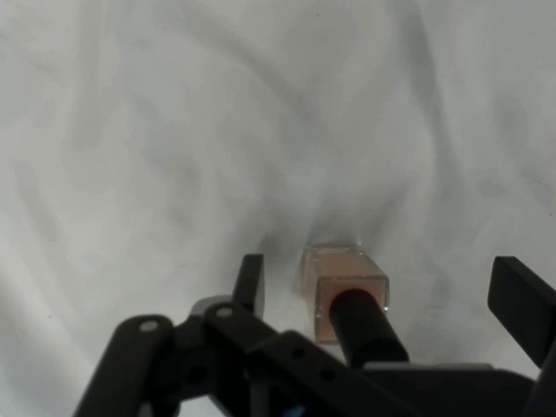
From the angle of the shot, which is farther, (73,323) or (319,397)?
(73,323)

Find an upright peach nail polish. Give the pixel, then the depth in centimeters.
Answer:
(346, 272), 15.5 centimeters

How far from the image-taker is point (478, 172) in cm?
18.9

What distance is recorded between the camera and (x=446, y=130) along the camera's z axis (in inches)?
7.29

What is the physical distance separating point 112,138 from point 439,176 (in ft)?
0.47

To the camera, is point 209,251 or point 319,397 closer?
point 319,397

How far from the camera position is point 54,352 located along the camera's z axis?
19.6 cm

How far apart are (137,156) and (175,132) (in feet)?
0.06

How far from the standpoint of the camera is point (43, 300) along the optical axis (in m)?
0.19

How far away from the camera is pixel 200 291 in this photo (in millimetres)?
194

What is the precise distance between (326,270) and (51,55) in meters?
0.14

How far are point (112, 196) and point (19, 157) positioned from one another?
0.04 m

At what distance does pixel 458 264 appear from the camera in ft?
0.65

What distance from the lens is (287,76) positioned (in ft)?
0.58

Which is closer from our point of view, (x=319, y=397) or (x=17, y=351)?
(x=319, y=397)

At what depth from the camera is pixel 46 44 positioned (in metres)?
0.17

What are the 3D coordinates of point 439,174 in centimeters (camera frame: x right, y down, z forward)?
(7.3, -1.6, 18.9)

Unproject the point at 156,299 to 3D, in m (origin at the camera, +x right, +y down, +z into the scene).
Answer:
(-0.055, 0.041, 0.193)
